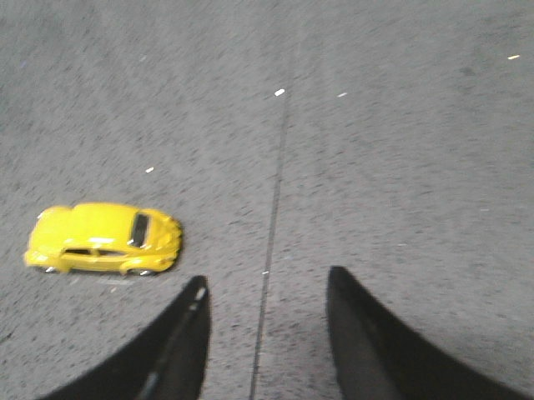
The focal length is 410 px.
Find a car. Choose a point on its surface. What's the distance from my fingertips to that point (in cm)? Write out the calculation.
Where the fingertips would meet: at (275, 303), depth ≈ 11.7 cm
Car: at (89, 237), depth ≈ 27.7 cm
Ahead = object depth − fingertip depth = 27.7 − 11.7 = 16.0 cm
Right of the fingertips ≈ -12.0 cm
Down from the fingertips ≈ -0.1 cm
Distance = √(ahead² + right² + down²) = √(16.0² + (-12.0)² + (-0.1)²) = 20.0 cm
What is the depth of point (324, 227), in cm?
31.2
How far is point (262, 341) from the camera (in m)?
0.269
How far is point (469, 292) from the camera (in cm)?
28.2
